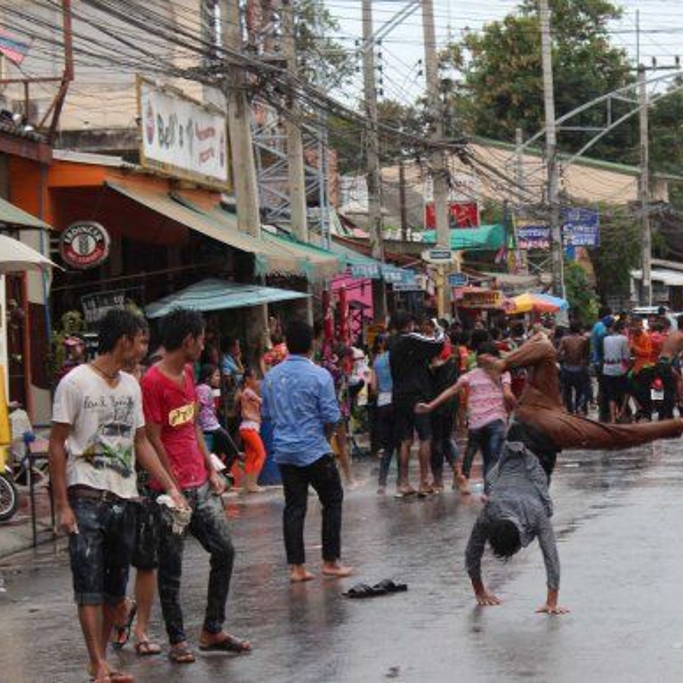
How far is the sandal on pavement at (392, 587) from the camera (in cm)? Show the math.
Opposite edges: (374, 587), (408, 584)
True size ~ 23.8 cm
Apparent size = sqrt((408 - 374)**2 + (587 - 584)**2) = 34 px
Focal length ~ 1680 px
Distance = focal length * true size / apparent size = 1680 * 23.8 / 34 = 1176.0 cm
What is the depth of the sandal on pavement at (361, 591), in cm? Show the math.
Opposite edges: (342, 593), (386, 593)
True size ~ 30.4 cm
Apparent size = 386 - 342 = 44 px
Distance = focal length * true size / apparent size = 1680 * 30.4 / 44 = 1160.7 cm
